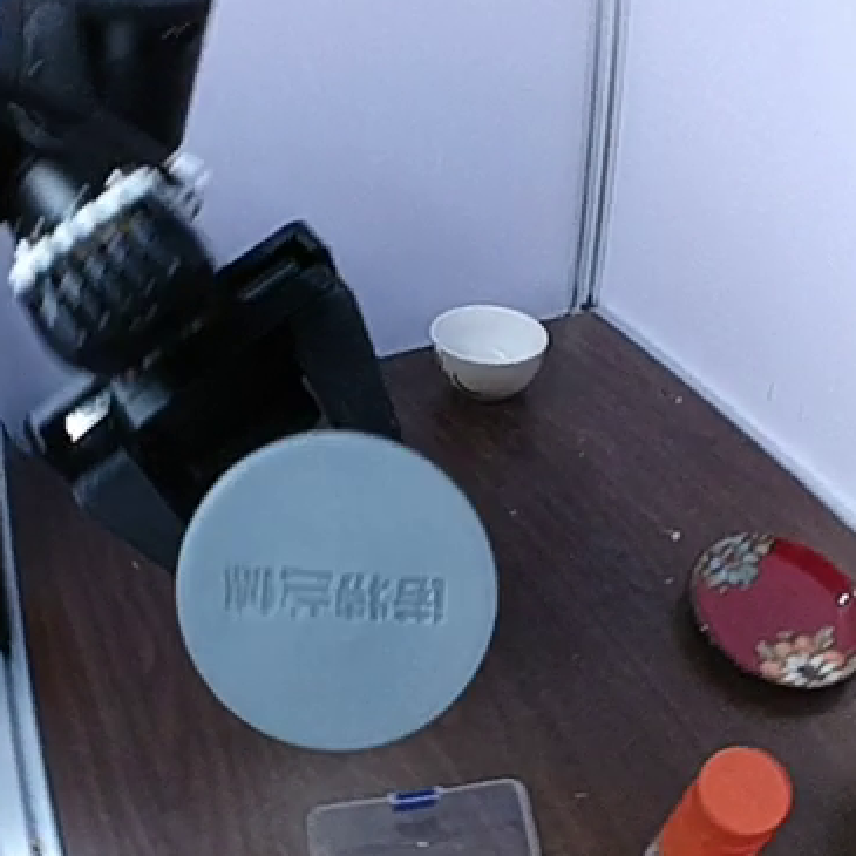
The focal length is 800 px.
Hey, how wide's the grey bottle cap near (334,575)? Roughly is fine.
Somewhere near 5 cm.
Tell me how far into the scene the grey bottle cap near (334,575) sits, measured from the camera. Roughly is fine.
Approximately 12 cm.
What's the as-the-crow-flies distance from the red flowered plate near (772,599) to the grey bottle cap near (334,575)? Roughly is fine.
~56 cm
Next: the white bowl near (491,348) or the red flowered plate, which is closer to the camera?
Should be the red flowered plate.
